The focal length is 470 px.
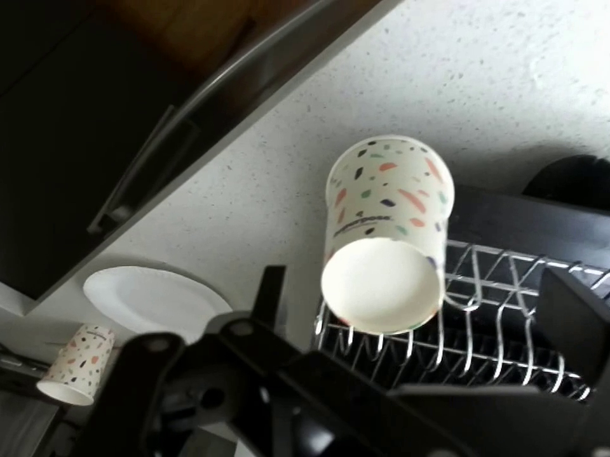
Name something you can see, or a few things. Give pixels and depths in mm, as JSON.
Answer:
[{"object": "round white plate", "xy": [154, 298], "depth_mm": 691}]

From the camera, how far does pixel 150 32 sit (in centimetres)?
140.6

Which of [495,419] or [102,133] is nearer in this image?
[495,419]

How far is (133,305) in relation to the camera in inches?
28.52

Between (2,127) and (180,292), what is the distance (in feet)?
3.255

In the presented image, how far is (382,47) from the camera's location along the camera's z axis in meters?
0.329

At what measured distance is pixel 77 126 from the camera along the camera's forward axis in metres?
1.363

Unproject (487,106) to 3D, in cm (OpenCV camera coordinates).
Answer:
(13.7, -9.2, 34.5)

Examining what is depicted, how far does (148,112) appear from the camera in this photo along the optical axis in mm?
1436

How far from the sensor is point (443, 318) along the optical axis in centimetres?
42.8

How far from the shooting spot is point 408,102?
357 mm

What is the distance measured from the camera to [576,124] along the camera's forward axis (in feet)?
1.116

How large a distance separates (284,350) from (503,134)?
0.319 metres

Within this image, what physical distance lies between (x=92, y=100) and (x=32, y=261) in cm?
48.8

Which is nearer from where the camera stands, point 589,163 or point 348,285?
point 348,285

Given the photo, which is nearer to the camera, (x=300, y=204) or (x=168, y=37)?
(x=300, y=204)

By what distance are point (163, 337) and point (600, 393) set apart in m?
0.091

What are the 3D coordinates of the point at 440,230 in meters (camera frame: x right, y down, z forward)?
(0.069, 0.001, 0.237)
